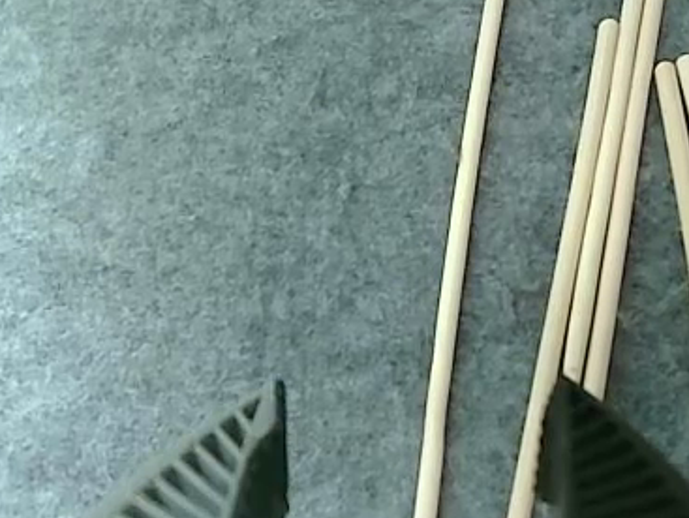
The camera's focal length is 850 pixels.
- Is the single chopstick near x=464, y=213 less than 0.1 meters from the camera?
a: No
b: Yes
- a
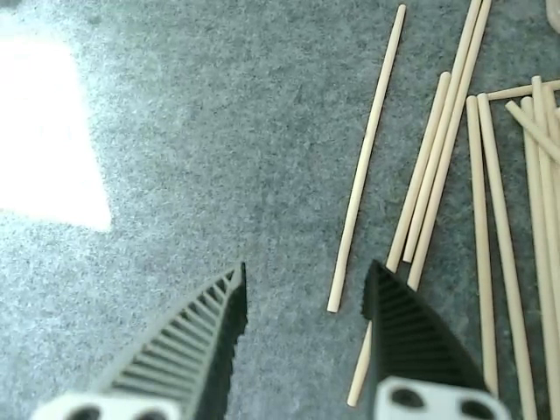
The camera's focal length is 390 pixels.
- Is the surface at x=177, y=33 less than 0.15 meters from the camera?
a: No
b: Yes
- a
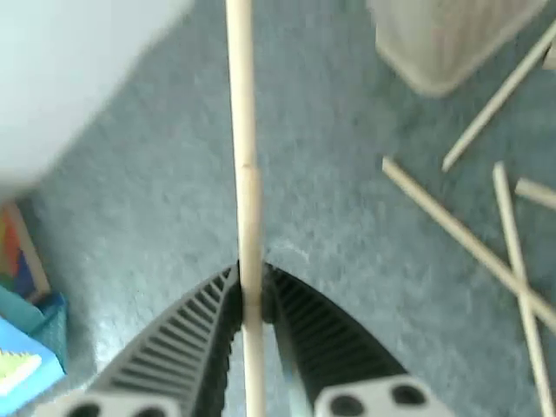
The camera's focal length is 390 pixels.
- Is the surface at x=426, y=198 less than 0.51 meters from the camera?
a: No
b: Yes
- b
